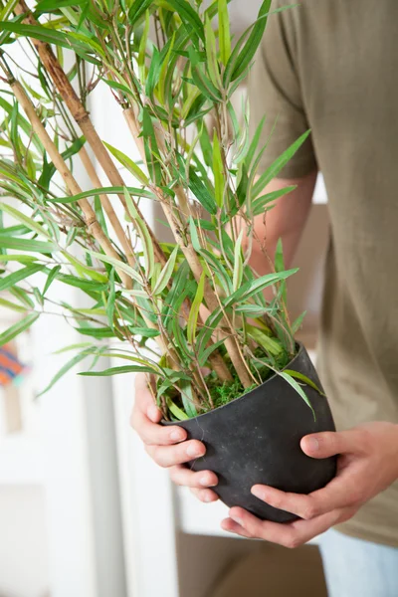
Operator: Camera-to-point at (281,207) range?
Options: 7.44m | 2.35m | 4.18m | 1.32m
Robot: 1.32m
Operator: Camera distance of the bamboo stalk at (185,213)?
Options: 0.94m | 1.73m
Robot: 0.94m
Operator: How far away from the viewer does the point at (284,419) sit?
Options: 0.52m | 1.75m | 0.96m
Robot: 0.96m
Operator: Depth check: is the point at (176,340) in front of the point at (359,258) from the camera's point of view?
Options: No | Yes
Robot: Yes
Operator: For the log: distance between the pot rim at (243,395) and the black ceramic pot at (265,442)?
Options: 0.15m | 0.09m | 0.06m
Robot: 0.06m
Operator: Estimate the distance between the camera and the black ceramic pot.
Options: 3.34m | 0.96m | 1.79m | 6.23m
Robot: 0.96m
